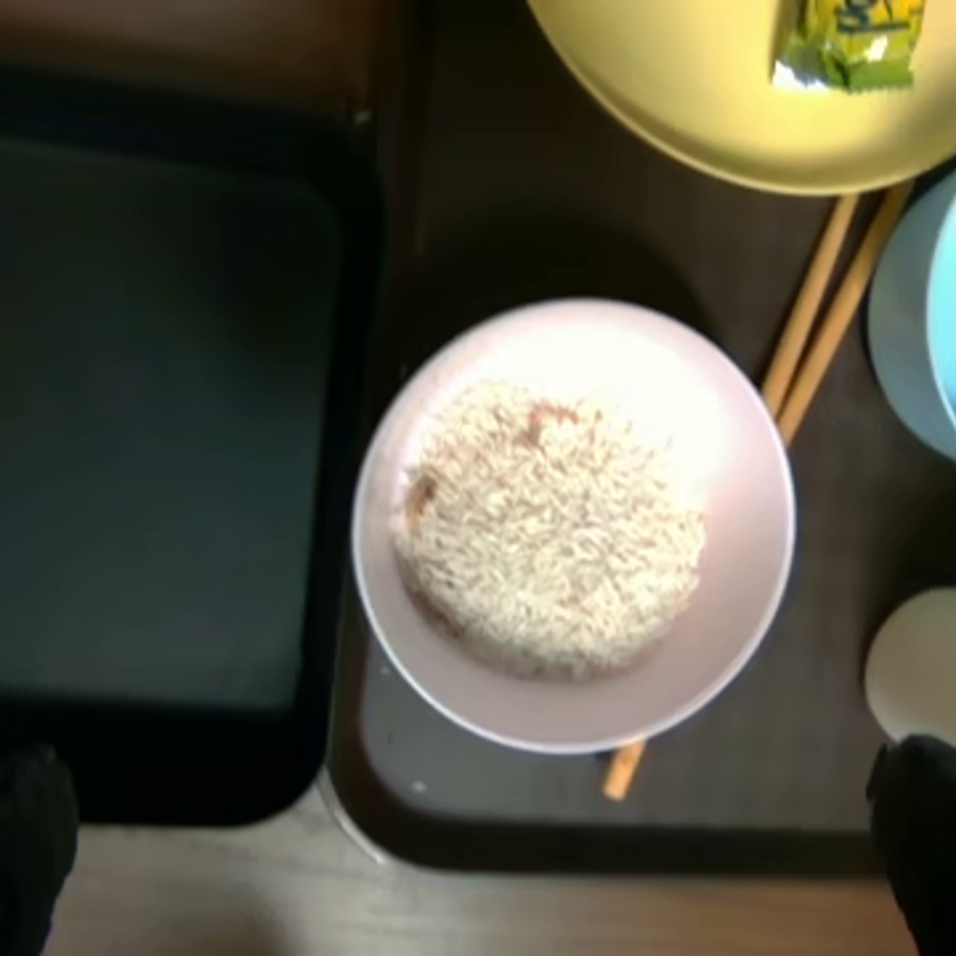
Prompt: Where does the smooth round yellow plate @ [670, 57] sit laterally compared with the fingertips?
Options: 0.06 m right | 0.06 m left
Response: 0.06 m right

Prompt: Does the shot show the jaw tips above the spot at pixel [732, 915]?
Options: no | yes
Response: yes

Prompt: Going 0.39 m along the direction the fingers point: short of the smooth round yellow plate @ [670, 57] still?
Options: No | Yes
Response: No

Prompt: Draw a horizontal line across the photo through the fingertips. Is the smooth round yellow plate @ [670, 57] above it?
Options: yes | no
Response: yes

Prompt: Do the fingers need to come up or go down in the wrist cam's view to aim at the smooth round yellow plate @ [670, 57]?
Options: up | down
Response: up

